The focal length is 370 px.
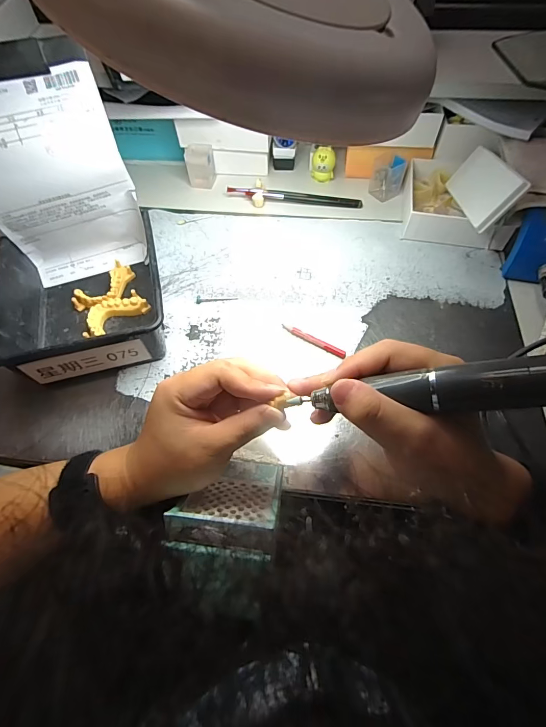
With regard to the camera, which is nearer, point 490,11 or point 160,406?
point 160,406

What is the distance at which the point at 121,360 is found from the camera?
0.37 m

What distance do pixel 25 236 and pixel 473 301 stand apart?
0.52 m

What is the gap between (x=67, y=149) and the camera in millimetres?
359

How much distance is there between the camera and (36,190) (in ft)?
1.23

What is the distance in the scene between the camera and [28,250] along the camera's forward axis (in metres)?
0.43

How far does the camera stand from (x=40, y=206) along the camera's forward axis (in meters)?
0.39

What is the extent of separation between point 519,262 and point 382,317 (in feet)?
0.56

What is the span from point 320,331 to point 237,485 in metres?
0.18

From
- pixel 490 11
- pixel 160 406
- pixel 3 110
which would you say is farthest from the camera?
pixel 490 11

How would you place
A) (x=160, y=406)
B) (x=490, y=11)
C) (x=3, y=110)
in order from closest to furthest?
1. (x=160, y=406)
2. (x=3, y=110)
3. (x=490, y=11)

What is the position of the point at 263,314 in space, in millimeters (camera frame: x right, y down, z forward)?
(-11, -56, 419)

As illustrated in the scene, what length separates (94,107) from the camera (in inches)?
13.85

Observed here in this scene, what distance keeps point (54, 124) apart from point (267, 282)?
259 mm

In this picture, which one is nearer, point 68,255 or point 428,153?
point 68,255

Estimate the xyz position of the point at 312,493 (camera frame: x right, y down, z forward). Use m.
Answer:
(0.035, 0.118, 0.331)

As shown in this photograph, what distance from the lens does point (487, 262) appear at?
457 millimetres

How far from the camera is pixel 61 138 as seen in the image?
0.35 metres

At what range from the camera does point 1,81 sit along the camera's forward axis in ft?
1.10

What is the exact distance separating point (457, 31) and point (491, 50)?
0.06m

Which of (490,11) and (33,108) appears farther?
(490,11)

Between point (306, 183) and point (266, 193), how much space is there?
0.08 m

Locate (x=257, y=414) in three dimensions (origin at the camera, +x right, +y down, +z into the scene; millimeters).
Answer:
(-10, 35, 250)
